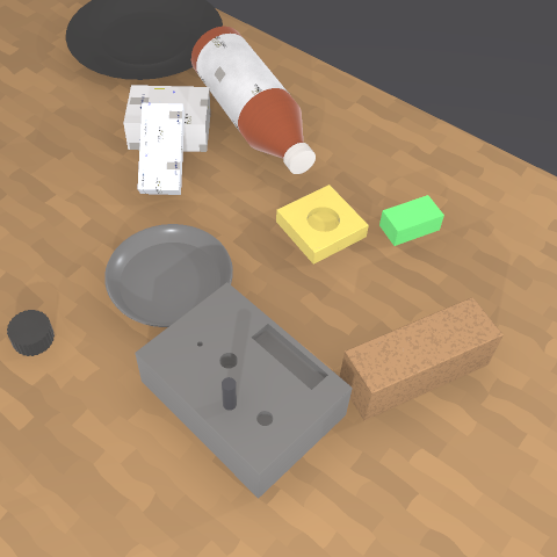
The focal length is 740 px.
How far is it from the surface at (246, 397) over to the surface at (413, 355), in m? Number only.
0.138
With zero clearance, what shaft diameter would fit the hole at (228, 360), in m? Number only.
0.015
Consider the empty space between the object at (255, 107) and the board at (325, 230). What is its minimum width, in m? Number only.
0.027
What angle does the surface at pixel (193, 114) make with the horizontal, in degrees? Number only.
0
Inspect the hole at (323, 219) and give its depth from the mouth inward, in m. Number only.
0.007
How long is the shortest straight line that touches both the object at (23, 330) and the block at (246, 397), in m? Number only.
0.091
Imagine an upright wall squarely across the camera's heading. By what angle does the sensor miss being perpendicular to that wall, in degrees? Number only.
37
